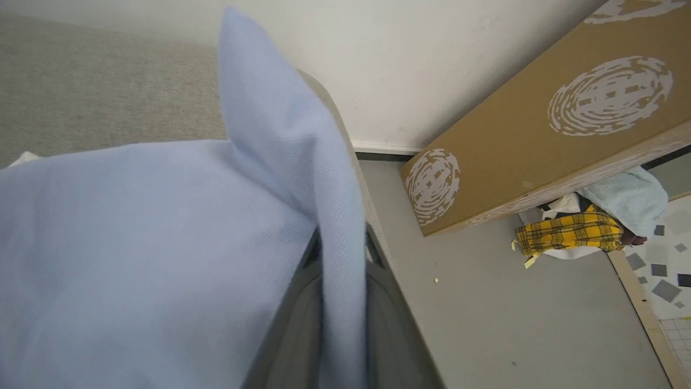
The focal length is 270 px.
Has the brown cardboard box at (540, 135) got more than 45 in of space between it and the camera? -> No
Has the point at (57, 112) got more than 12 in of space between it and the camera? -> No
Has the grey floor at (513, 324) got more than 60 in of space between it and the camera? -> No
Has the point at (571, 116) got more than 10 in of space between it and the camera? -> Yes
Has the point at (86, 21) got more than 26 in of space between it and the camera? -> No
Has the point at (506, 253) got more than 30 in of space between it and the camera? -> Yes
